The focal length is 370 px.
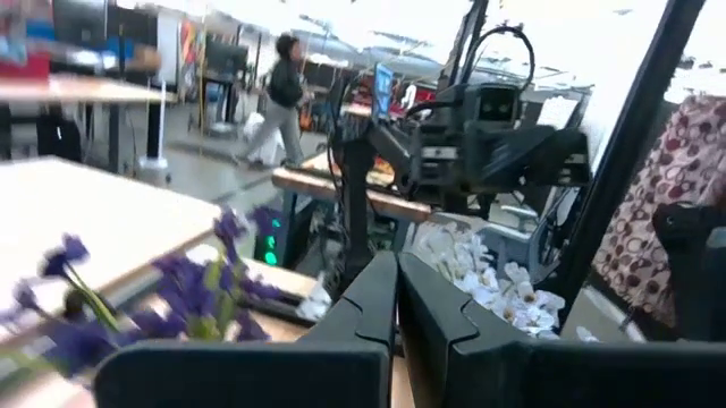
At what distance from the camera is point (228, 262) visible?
25.2 cm

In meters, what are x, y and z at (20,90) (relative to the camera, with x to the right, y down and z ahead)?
(-2.099, -0.713, 2.215)

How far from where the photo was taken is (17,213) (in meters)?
0.899

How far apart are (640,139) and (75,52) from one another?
4197 millimetres

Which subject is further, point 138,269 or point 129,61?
point 129,61

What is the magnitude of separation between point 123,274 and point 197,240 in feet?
0.800

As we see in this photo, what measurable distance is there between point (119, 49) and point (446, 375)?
4695mm

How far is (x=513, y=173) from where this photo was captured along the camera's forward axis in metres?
0.313

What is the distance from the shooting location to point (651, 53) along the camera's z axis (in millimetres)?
483

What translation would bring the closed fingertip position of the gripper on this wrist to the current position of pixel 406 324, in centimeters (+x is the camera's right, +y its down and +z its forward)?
(0.0, 0.9, -2.2)

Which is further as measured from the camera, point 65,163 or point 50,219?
point 65,163

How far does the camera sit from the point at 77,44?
10.859ft

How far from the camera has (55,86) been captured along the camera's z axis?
2.575 m

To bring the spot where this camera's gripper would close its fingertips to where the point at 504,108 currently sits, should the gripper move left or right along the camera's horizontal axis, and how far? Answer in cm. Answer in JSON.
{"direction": "right", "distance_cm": 13.2}

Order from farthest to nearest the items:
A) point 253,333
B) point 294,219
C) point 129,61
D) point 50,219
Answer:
point 129,61, point 294,219, point 50,219, point 253,333

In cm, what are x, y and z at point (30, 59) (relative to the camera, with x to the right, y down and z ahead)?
(-225.0, -99.1, 244.0)

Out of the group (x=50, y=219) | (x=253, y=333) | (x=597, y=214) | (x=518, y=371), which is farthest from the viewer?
(x=50, y=219)

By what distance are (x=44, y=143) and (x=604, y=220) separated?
356.8cm

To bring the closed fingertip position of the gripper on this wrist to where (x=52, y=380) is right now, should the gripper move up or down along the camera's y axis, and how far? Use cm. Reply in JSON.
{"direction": "down", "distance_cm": 22.0}

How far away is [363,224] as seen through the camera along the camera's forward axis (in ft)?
2.247

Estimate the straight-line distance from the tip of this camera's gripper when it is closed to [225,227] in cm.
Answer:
14.9

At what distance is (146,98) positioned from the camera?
3104 mm

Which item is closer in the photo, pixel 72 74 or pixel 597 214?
pixel 597 214

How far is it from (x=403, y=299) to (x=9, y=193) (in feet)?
4.349

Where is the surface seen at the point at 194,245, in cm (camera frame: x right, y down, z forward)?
(-45.7, 10.2, 97.6)

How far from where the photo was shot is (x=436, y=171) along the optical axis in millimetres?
346

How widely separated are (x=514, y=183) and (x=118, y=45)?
4.521 metres
